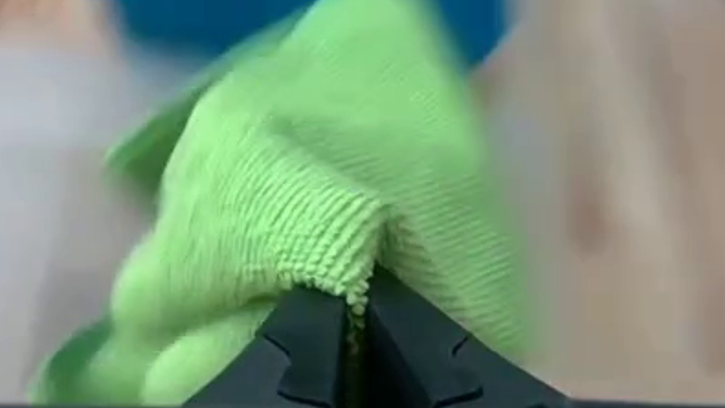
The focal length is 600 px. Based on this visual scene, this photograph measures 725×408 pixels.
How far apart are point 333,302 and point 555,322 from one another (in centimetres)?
22.6

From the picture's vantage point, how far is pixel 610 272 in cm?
30.5

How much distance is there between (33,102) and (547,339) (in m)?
0.26

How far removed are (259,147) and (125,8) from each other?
0.592 ft

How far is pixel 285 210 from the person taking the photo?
100 mm

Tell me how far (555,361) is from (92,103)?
24.6cm

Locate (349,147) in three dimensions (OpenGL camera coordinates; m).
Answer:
(-0.003, 0.012, -0.124)

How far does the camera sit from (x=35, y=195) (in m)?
0.25

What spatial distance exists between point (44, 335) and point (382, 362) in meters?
0.20

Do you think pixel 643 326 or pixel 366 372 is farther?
pixel 643 326

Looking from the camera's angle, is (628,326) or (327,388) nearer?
(327,388)

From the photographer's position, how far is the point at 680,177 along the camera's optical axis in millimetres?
339

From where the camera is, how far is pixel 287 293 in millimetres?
95

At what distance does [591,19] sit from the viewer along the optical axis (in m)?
0.37

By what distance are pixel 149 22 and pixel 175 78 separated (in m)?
0.03

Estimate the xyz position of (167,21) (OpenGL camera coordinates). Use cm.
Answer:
(-8.8, 8.3, -25.9)

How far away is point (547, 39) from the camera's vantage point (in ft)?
1.16

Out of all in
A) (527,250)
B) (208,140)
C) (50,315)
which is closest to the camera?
(208,140)

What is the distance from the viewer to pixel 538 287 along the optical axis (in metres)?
0.29

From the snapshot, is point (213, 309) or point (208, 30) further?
point (208, 30)

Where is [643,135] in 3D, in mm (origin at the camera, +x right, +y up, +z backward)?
(153, 38, -344)

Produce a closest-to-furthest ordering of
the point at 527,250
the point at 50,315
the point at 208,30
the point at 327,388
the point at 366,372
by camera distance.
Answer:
the point at 327,388
the point at 366,372
the point at 50,315
the point at 208,30
the point at 527,250

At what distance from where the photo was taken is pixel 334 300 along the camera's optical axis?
3.39 inches
